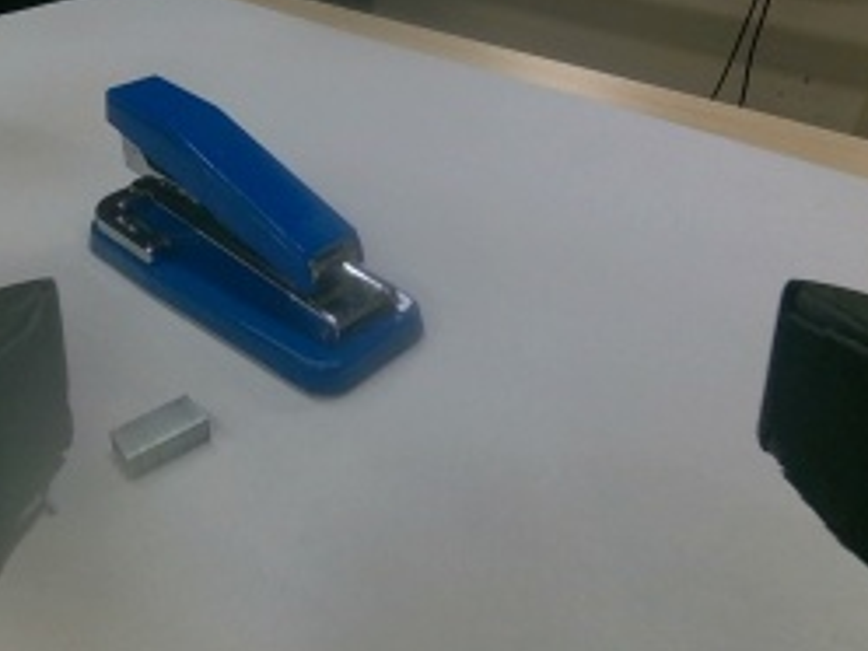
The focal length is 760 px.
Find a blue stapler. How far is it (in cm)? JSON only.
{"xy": [215, 232], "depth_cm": 25.7}
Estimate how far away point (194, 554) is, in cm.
18.0
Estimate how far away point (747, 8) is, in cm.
131.3
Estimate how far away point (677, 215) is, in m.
0.312
